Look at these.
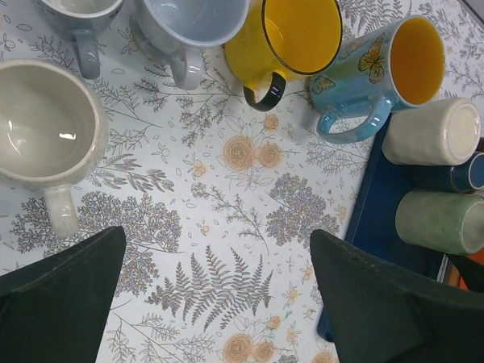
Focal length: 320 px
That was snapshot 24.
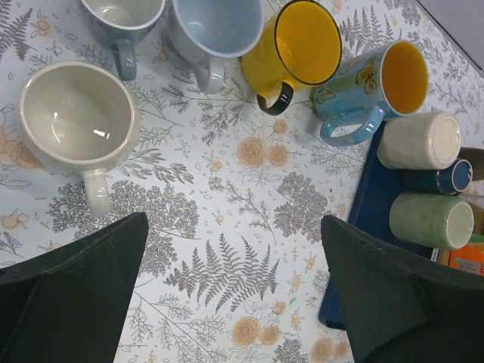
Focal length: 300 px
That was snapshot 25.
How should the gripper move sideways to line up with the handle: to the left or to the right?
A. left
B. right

A

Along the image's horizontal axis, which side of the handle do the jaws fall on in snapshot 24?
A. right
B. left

B

